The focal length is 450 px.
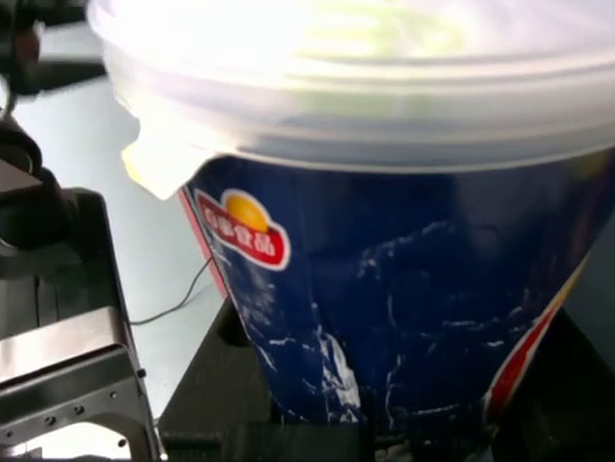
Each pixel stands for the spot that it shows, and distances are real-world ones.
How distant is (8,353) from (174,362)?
2.709 feet

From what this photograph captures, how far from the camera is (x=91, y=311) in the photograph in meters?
0.51

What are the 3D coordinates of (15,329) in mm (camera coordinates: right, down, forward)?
(-307, 104, 494)

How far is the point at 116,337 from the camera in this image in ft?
1.59

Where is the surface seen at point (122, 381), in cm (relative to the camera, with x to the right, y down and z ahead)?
(-19.2, 15.7, 48.1)

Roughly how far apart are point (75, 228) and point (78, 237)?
0.041 feet

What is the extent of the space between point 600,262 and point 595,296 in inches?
1.20

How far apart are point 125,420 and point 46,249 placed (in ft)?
0.74

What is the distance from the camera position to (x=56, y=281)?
53.3 centimetres

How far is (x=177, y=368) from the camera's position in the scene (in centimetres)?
125.0

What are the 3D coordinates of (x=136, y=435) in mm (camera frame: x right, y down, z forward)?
(-171, 205, 462)

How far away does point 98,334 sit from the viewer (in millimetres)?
485

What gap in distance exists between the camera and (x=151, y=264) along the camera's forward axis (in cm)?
146.4

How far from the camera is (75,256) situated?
55.5cm

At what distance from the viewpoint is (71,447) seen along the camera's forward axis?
432 millimetres

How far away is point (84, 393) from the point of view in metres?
0.47

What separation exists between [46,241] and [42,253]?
0.01 metres
